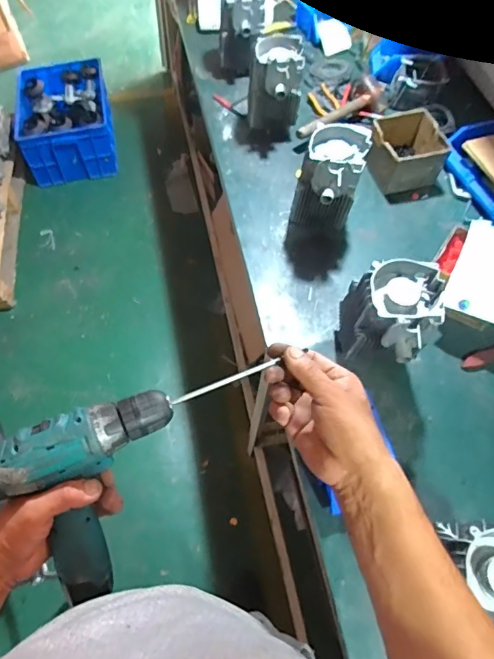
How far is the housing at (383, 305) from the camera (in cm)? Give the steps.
Edges: (339, 310), (445, 310)
True span ≈ 19.1 cm
Span in the image = 445 − 339 = 106 px
Focal length ≈ 440 px
Depth = focal length × true span / span in the image = 440 × 19.1 / 106 = 79.3 cm
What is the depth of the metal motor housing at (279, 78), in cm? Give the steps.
Edges: (280, 33), (268, 133)
True span ≈ 25.9 cm
Span in the image = √((280 − 268)² + (133 − 33)²) = 101 px
Depth = focal length × true span / span in the image = 440 × 25.9 / 101 = 112.8 cm
